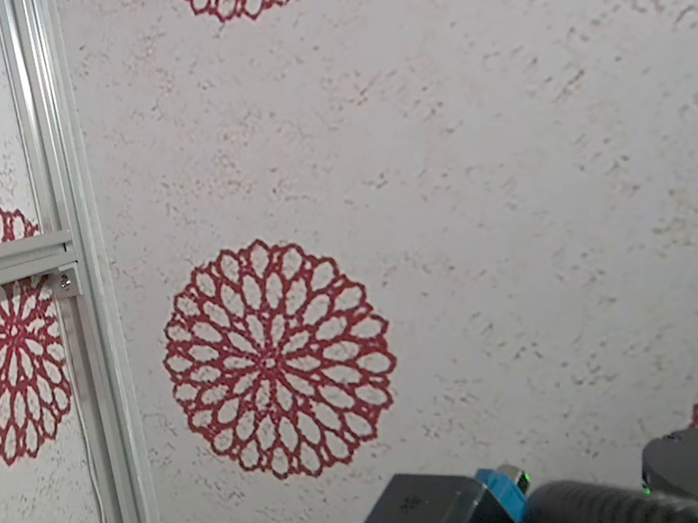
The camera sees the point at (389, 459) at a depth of 53.6 cm.
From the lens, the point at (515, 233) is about 49.0 cm away.
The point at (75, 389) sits 48.0 cm from the camera.
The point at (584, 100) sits 47.0 cm from the camera.
